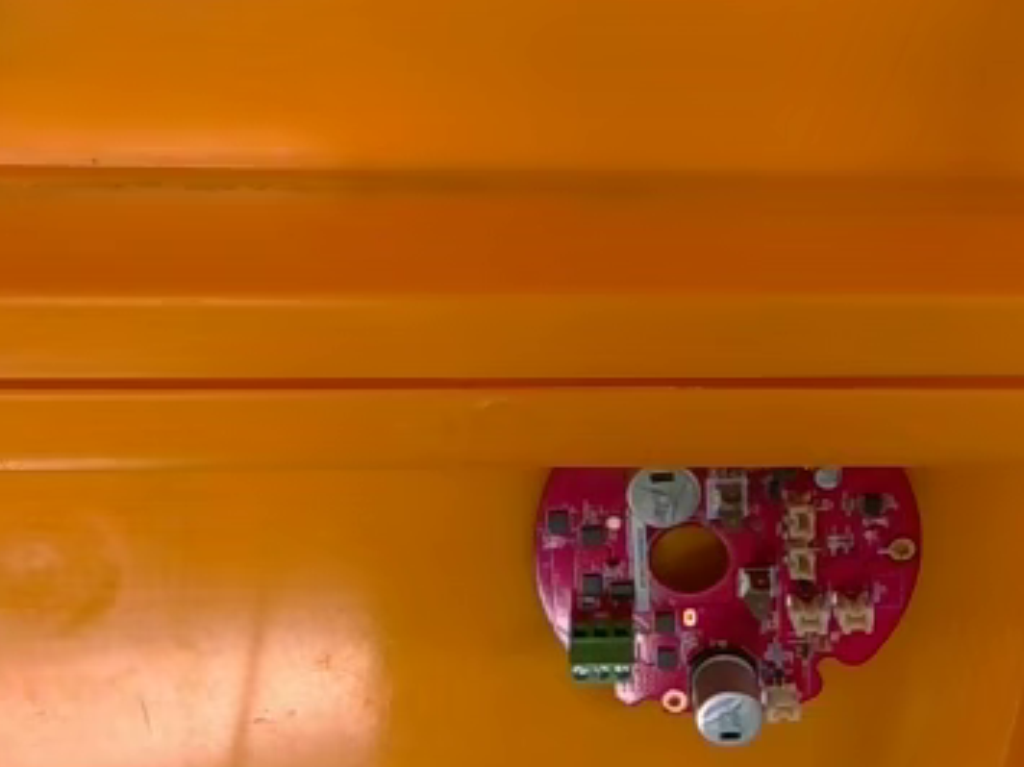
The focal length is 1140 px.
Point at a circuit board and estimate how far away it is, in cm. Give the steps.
Location: (633, 583)
Endpoints: (540, 593), (910, 593)
Size in pixels = 910 − 540 = 370 px
True size ≈ 8.9 cm
Distance from the camera = focal length × true size / size in pixels = 1140 × 8.9 / 370 = 27.4 cm
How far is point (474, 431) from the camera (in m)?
0.194
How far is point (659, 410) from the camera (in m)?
0.195
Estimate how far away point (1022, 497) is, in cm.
28.1
